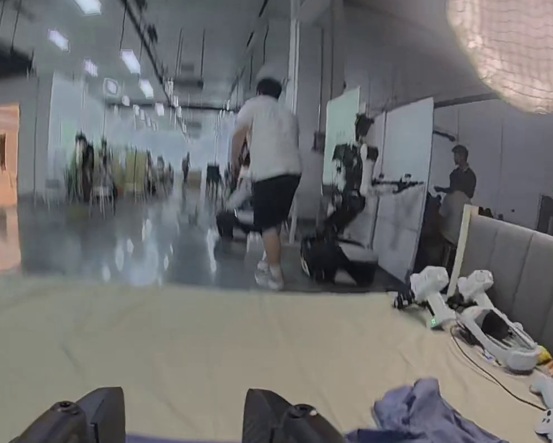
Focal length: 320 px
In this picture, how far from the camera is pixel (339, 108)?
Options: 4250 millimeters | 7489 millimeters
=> 4250 millimeters
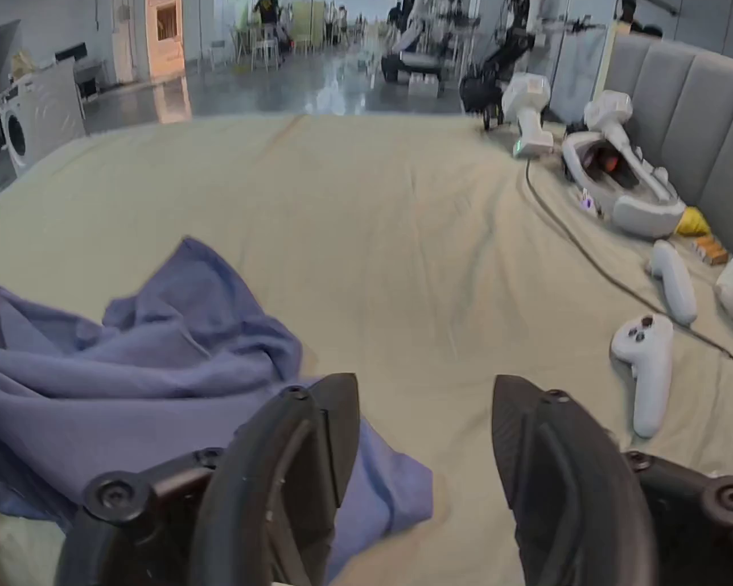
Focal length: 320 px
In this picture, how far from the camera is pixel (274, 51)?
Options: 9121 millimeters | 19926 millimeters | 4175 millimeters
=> 4175 millimeters
